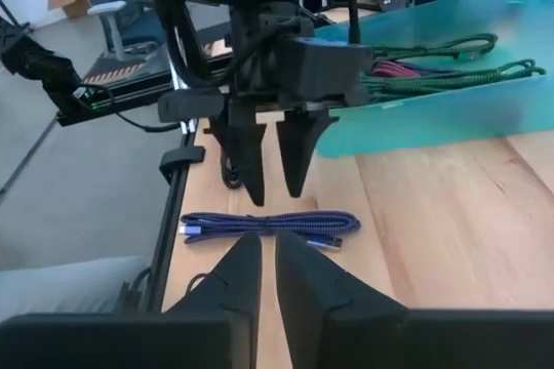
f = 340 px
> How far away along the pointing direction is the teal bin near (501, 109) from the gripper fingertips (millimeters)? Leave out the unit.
216
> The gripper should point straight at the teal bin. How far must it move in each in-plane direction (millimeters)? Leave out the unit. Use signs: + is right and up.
(232, 16)
